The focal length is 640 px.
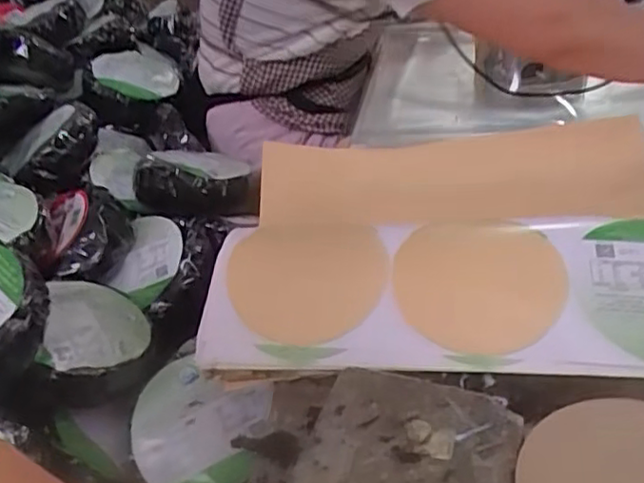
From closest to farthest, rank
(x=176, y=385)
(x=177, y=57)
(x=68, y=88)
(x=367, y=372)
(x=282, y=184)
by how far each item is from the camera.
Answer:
(x=367, y=372)
(x=176, y=385)
(x=282, y=184)
(x=68, y=88)
(x=177, y=57)

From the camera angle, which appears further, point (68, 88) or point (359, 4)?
point (68, 88)

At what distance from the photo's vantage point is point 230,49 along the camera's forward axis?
92.3cm

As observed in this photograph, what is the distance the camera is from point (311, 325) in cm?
67.3

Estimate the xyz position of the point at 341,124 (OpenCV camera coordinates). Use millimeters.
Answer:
(31, -180, 978)

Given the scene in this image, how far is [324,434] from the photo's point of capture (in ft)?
1.631

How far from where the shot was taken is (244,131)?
3.375 ft

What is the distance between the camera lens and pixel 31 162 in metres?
0.871

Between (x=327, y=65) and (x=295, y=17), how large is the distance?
0.087 metres

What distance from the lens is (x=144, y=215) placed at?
0.885m

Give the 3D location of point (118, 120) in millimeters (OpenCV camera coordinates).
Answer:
(-352, -210, 1107)

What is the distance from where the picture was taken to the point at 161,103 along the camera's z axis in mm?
1060

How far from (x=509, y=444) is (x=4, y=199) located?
610 mm

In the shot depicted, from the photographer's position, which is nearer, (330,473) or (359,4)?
(330,473)

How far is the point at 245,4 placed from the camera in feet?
2.866

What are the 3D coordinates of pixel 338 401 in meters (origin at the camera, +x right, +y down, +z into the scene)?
(0.013, 0.128, 0.519)

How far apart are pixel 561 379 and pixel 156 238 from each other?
0.507m

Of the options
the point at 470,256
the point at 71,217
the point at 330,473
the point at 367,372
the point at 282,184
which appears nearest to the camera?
the point at 330,473

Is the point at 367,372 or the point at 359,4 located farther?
the point at 359,4

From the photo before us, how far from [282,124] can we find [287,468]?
2.008 feet

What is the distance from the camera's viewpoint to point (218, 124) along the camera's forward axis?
106.1cm

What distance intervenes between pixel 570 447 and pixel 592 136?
1.512 feet

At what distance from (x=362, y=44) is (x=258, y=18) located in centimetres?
18.1
